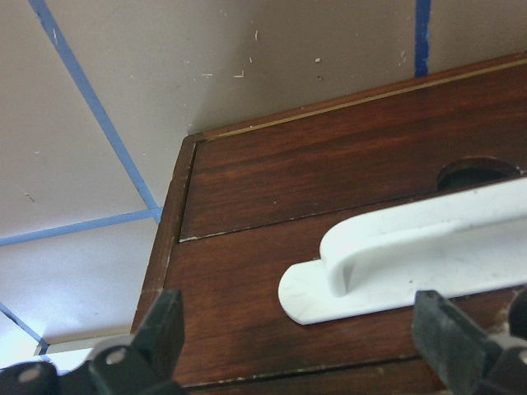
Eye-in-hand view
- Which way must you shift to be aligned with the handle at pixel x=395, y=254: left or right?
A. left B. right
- B
